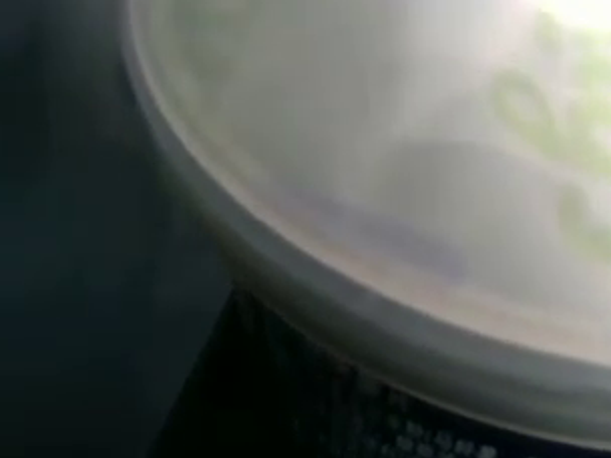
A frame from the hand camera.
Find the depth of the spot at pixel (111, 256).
26.3 cm from the camera.

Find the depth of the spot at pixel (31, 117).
31.2 cm from the camera.

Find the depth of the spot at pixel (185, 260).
26.2 cm from the camera.

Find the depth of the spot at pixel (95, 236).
26.9 cm from the camera.

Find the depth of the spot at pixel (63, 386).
23.5 cm from the camera.

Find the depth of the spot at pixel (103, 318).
24.8 cm from the camera.

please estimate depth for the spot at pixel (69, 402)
It's roughly 23.2 cm from the lens.

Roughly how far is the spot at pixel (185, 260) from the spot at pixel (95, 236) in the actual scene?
The distance is about 3.8 cm.

